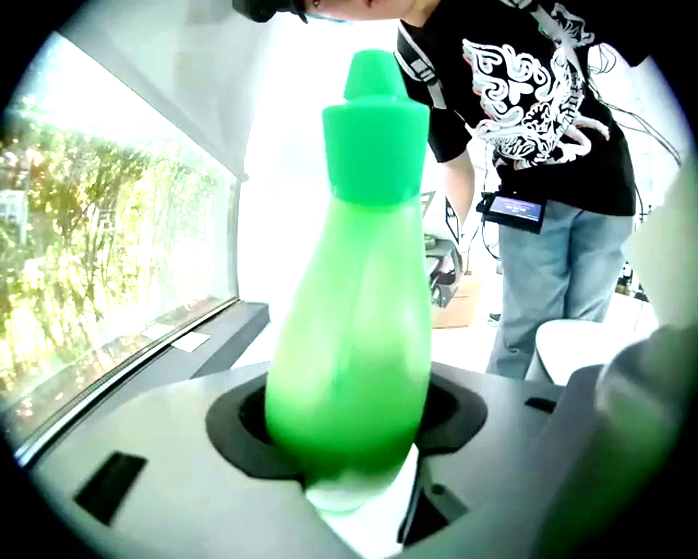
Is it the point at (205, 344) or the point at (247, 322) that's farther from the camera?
I'd go with the point at (247, 322).

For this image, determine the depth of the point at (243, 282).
0.336 m.

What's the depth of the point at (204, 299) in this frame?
The point at (204, 299) sits about 0.268 m away.

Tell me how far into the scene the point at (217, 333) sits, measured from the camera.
0.202 m.

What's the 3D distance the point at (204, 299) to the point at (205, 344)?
It comes to 0.147 m.

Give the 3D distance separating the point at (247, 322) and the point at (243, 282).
I'd say 0.121 m.

